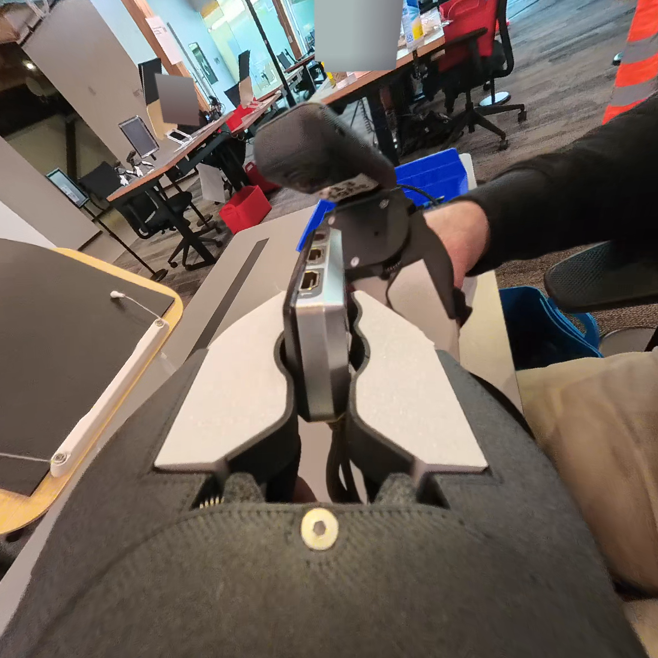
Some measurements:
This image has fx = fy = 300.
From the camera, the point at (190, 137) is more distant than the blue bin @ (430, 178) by 194.8 cm.
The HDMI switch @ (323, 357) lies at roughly 8.9 cm from the camera.
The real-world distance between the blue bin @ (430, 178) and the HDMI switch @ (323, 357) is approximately 62.8 cm.
